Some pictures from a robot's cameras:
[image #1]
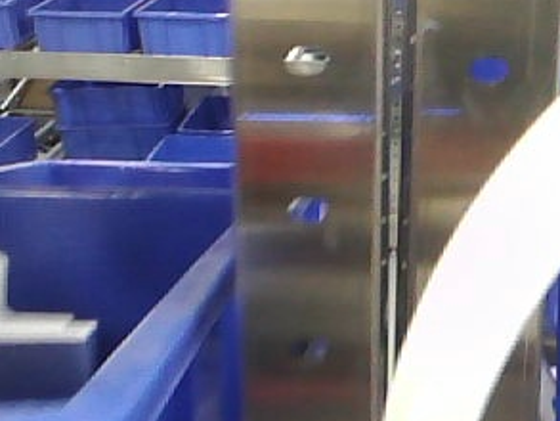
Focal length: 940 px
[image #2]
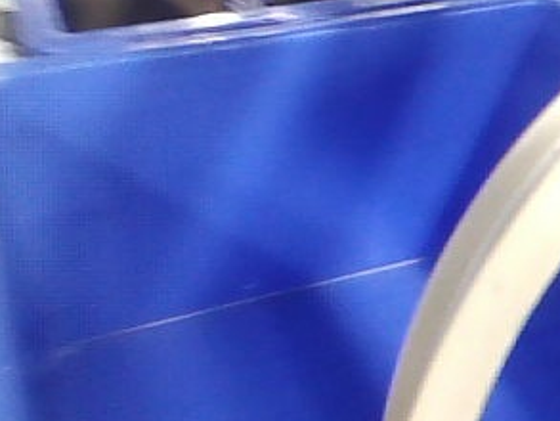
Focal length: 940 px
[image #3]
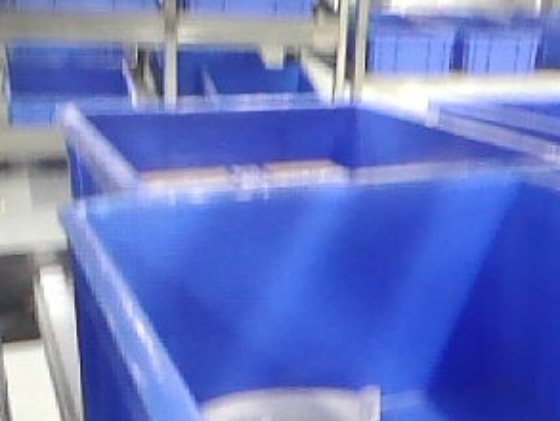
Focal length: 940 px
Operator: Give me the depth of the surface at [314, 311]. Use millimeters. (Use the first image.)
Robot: About 326mm
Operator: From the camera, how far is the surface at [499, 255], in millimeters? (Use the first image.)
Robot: About 104mm
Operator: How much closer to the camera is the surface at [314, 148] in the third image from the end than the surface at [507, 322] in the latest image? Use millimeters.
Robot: 361mm
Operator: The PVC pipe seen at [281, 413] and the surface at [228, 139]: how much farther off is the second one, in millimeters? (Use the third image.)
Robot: About 367mm
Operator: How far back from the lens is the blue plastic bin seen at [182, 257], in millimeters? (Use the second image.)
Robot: About 531mm
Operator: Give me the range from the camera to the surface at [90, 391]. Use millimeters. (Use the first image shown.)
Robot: About 268mm
